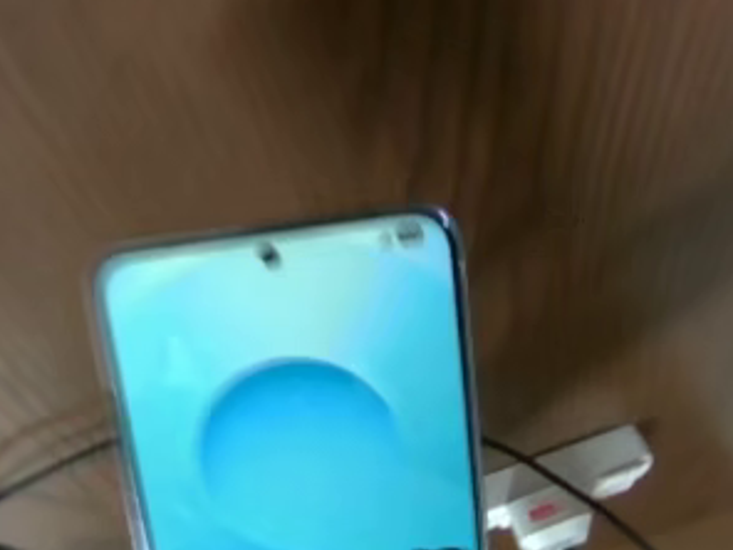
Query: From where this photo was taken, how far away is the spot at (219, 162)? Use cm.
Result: 23.9 cm
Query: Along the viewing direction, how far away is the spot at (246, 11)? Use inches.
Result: 7.9 in
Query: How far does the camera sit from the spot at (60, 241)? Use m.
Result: 0.240 m
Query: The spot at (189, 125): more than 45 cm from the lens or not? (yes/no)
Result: No
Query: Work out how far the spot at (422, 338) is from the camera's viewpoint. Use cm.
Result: 15.5 cm
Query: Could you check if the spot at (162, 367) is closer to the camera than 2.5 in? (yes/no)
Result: No
